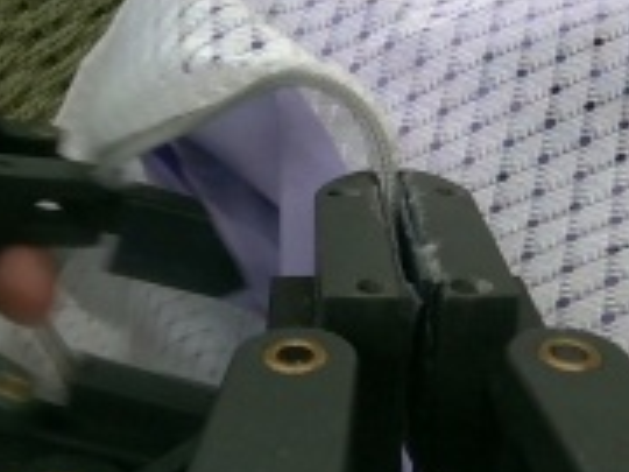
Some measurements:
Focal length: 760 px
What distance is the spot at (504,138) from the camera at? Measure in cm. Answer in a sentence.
The distance from the camera to the spot at (504,138) is 15.5 cm.

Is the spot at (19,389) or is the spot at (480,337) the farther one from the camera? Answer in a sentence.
Seen from the camera, of the spot at (19,389) and the spot at (480,337) the further one is the spot at (19,389).

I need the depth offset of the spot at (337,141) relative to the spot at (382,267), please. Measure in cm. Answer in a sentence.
The front-to-back separation from the spot at (382,267) back to the spot at (337,141) is 5.5 cm.

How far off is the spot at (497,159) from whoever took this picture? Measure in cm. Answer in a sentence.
The spot at (497,159) lies at roughly 15.3 cm from the camera.

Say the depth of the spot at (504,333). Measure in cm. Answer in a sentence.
Looking through the camera, the spot at (504,333) is about 7.8 cm away.

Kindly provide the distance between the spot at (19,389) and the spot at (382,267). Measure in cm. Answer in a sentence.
A string stretched from the spot at (19,389) to the spot at (382,267) would measure 7.0 cm.

